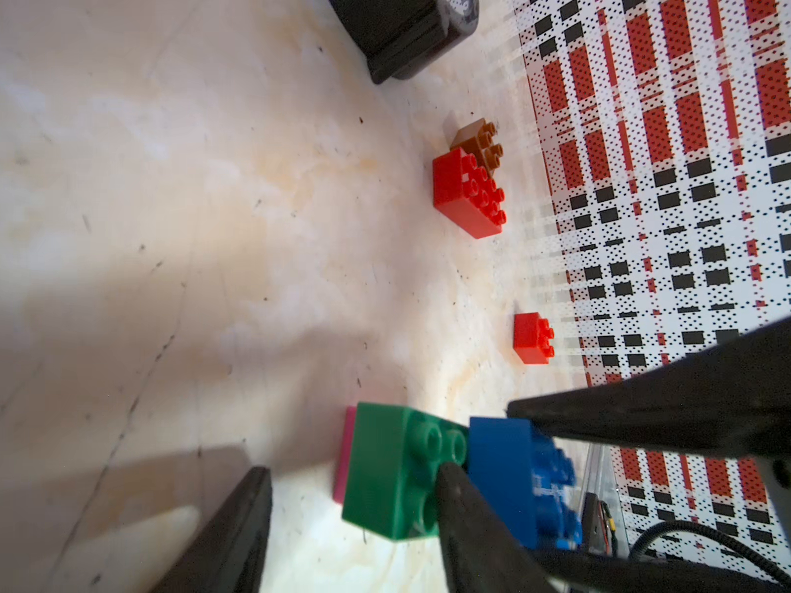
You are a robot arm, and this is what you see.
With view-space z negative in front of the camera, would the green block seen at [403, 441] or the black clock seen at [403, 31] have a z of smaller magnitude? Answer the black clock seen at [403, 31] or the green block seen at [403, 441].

The green block

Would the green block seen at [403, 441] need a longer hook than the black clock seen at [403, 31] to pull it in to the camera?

No

